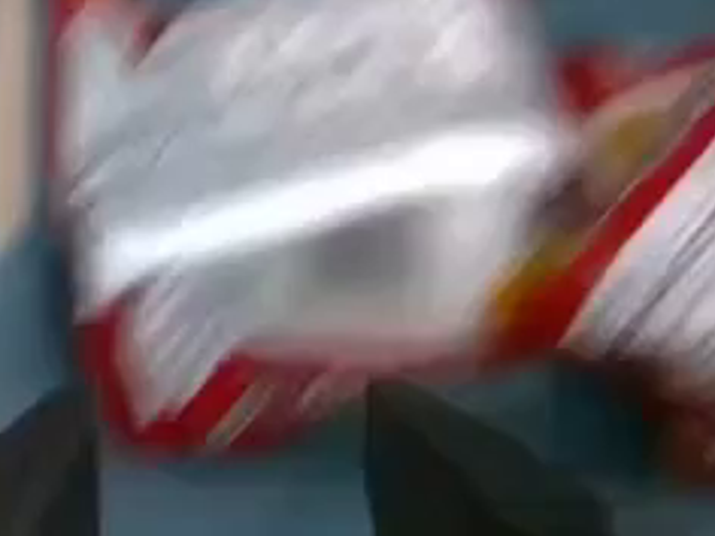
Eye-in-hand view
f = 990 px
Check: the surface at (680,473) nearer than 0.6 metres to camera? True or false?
True
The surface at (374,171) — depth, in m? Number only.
0.206
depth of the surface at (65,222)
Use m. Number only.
0.186
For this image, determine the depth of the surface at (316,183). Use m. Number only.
0.203
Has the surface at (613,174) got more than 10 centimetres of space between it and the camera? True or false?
True
